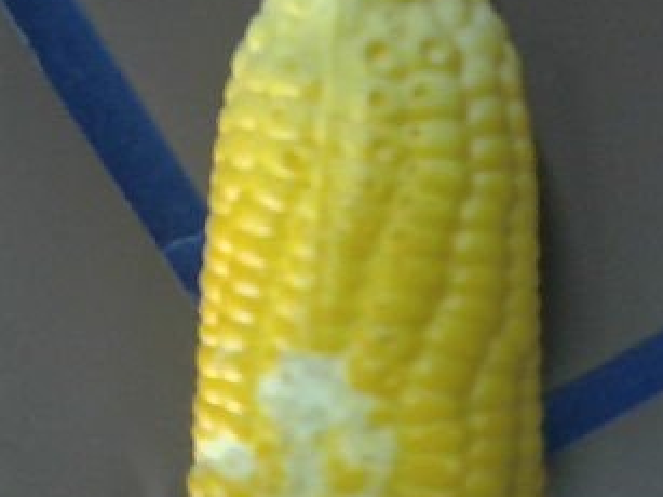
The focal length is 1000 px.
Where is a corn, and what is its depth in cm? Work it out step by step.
Position in the image: (368, 478)
Opposite edges: (204, 277), (537, 285)
Span in the image = √((537 - 204)² + (285 - 277)²) = 333 px
Actual span ≈ 4.3 cm
Distance = focal length · actual span / span in the image = 1000 · 4.3 / 333 = 12.9 cm
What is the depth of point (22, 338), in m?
0.164
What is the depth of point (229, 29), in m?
0.153
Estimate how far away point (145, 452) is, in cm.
17.0
